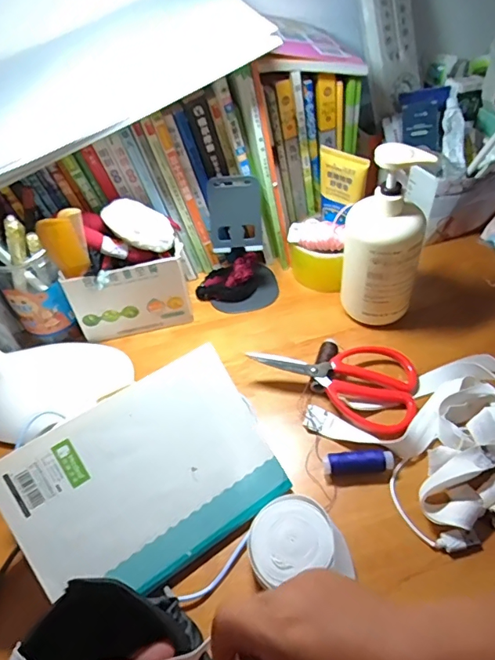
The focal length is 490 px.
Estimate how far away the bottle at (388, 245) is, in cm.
49.6
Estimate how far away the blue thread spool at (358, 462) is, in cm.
42.5
